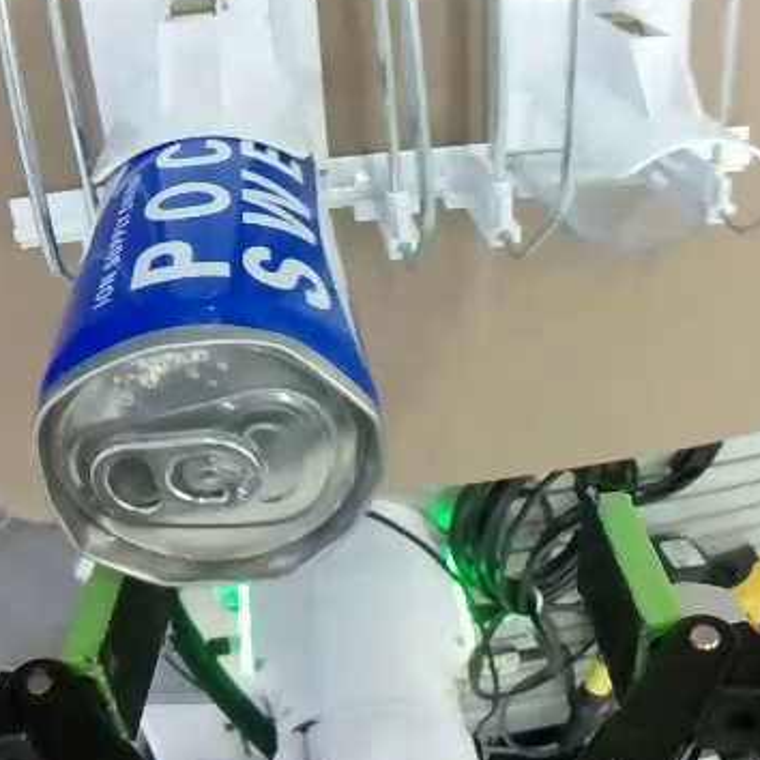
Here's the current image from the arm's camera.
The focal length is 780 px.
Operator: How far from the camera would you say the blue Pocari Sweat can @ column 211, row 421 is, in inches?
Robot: 4.2 inches
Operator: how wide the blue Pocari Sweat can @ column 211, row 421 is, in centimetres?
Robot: 4.6 centimetres
